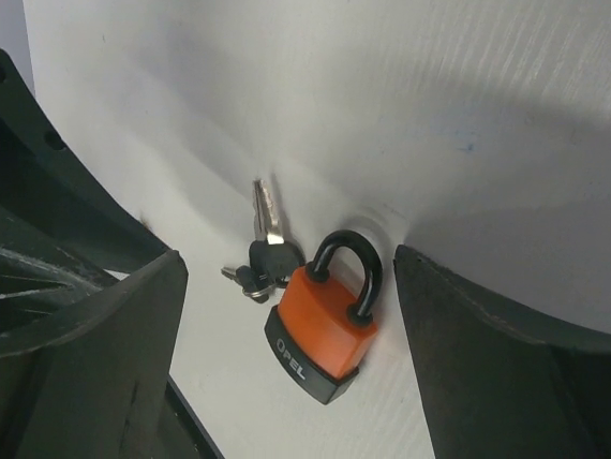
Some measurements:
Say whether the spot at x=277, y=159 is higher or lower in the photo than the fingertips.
Higher.
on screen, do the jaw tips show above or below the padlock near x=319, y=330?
Above.
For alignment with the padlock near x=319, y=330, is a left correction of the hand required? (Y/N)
N.
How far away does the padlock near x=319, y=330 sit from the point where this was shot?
16.8 centimetres.
